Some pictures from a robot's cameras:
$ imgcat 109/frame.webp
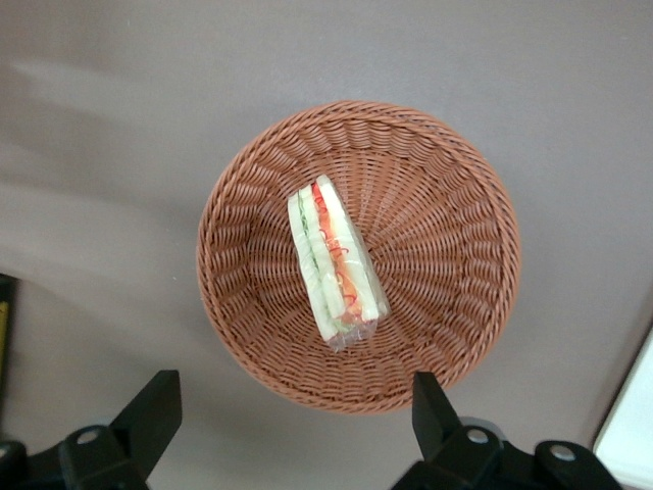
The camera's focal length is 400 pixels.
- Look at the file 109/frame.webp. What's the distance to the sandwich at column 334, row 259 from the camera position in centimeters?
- 31.1 cm
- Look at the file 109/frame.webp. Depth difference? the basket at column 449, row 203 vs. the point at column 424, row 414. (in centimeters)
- 25.9 cm
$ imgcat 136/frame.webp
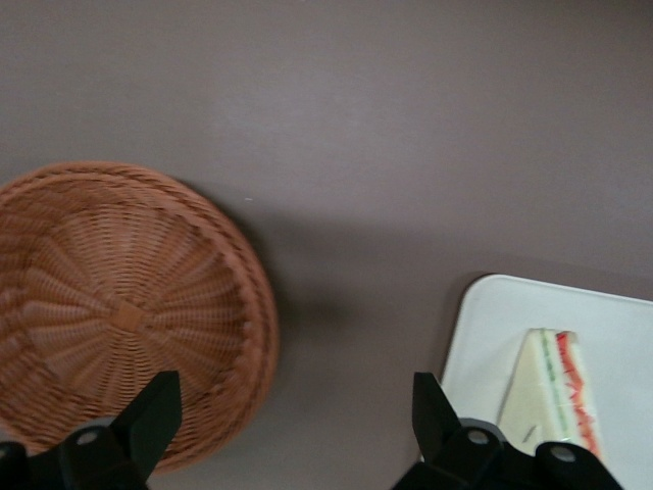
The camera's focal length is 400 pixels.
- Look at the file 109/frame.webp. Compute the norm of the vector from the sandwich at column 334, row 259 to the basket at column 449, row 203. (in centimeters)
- 14.5 cm
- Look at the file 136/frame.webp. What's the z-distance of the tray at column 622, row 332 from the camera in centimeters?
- 40.9 cm
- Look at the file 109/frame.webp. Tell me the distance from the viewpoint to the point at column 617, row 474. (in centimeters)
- 44.7 cm
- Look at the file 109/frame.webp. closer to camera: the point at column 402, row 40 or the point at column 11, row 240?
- The point at column 402, row 40
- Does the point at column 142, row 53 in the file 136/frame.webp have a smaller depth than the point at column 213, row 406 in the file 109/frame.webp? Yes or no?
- Yes
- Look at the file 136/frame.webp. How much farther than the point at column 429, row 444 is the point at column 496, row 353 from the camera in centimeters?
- 28.7 cm
